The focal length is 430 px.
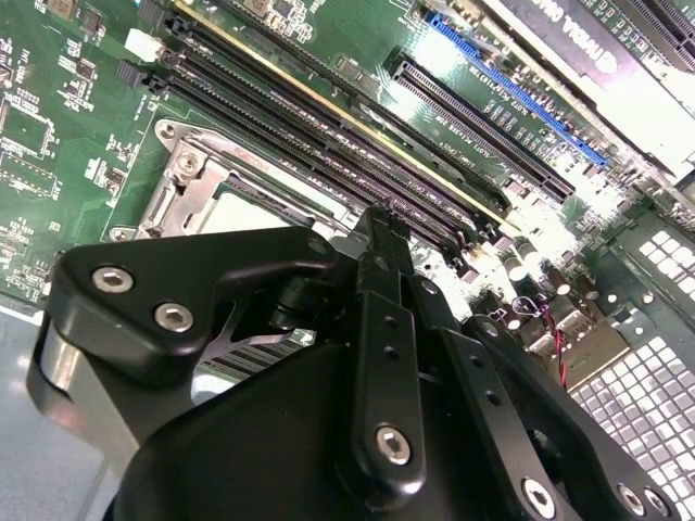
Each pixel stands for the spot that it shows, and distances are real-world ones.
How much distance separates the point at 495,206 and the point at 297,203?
0.080 m

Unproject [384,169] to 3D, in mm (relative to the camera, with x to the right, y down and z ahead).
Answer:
(16, -36, 176)

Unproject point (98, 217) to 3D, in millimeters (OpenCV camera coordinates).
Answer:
(-107, -18, 184)

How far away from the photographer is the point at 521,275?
0.648 feet

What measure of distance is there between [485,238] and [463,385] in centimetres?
10.6

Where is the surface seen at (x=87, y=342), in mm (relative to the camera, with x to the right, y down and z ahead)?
(-42, 14, 68)

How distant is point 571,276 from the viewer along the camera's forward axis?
0.690 ft

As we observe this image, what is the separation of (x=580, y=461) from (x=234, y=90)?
0.488 feet

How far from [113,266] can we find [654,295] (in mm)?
204

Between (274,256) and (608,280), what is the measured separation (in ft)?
0.583

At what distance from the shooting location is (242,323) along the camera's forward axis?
104 millimetres

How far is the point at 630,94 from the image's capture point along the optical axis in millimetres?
94

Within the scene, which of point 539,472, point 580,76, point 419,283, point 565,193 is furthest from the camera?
point 565,193

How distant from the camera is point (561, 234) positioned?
197 mm

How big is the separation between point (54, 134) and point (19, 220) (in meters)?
0.048

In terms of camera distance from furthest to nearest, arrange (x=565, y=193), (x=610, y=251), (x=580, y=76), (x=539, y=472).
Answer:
(x=610, y=251) → (x=565, y=193) → (x=580, y=76) → (x=539, y=472)

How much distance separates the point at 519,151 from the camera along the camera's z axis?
16.3 cm

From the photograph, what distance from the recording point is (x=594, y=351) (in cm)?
20.2

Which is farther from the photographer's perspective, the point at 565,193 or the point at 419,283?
the point at 565,193

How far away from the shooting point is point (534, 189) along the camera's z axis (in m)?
0.182

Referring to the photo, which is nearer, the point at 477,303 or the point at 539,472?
the point at 539,472

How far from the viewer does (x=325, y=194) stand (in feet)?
0.593

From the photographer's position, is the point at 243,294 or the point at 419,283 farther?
the point at 419,283
